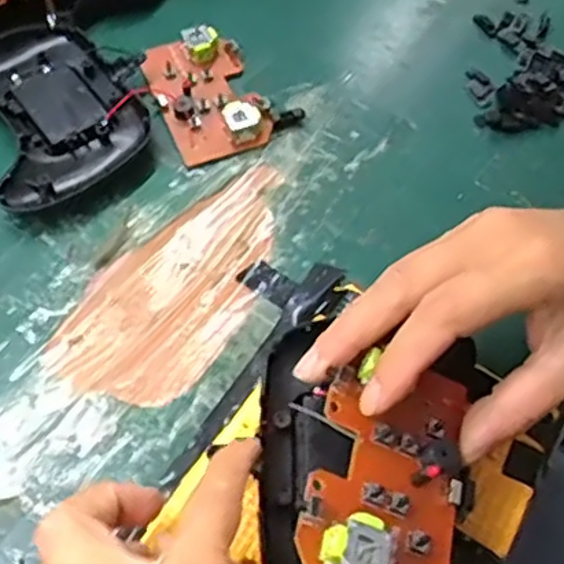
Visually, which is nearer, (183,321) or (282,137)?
(183,321)

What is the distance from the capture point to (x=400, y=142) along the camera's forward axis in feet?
1.465

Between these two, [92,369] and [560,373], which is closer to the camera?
[560,373]

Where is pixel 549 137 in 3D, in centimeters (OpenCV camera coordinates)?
(15.6, -8.4, 45.0)

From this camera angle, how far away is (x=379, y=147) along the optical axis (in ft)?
1.454

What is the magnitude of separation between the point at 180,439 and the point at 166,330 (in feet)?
0.179

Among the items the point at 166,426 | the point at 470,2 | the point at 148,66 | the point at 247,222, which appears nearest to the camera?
the point at 166,426

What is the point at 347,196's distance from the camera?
42.3 centimetres

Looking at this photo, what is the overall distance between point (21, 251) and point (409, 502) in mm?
229

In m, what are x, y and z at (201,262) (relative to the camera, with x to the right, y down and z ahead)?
(-0.041, -0.010, 0.401)

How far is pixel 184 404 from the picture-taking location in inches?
14.13

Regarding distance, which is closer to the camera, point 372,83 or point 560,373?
point 560,373

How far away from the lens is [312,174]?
431 mm

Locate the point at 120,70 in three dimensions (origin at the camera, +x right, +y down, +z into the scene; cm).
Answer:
(-9.3, -12.2, 44.8)

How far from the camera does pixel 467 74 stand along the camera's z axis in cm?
47.4

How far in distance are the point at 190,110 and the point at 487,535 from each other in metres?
0.266

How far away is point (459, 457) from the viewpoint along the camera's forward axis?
291 millimetres

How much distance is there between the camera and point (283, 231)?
1.355 ft

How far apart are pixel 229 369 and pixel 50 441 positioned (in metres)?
0.083

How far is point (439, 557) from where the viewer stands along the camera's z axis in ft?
0.915

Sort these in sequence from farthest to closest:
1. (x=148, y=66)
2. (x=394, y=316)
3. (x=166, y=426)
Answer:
1. (x=148, y=66)
2. (x=166, y=426)
3. (x=394, y=316)

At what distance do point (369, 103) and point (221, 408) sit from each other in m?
0.205

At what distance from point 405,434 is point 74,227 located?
20.6 cm
